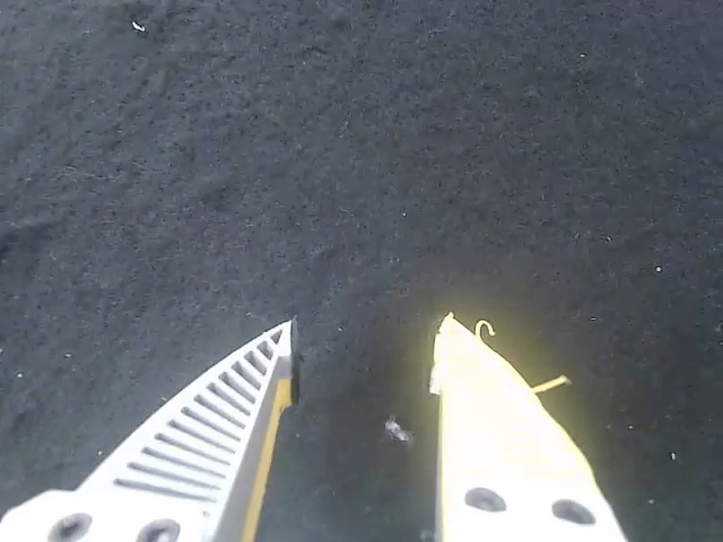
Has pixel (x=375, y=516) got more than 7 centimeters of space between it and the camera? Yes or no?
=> Yes.
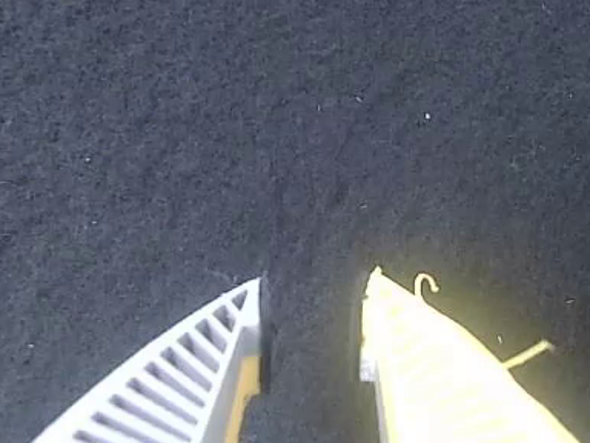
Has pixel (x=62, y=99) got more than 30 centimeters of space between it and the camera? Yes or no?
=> No.
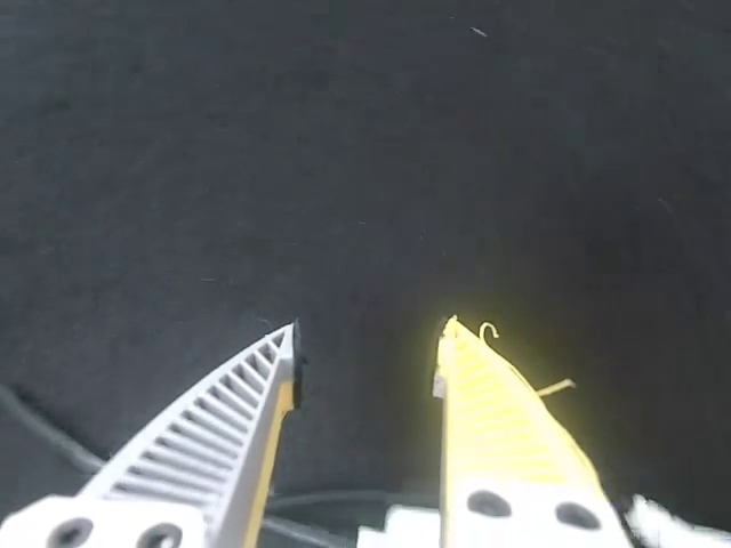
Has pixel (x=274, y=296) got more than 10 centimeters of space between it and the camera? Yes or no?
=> Yes.
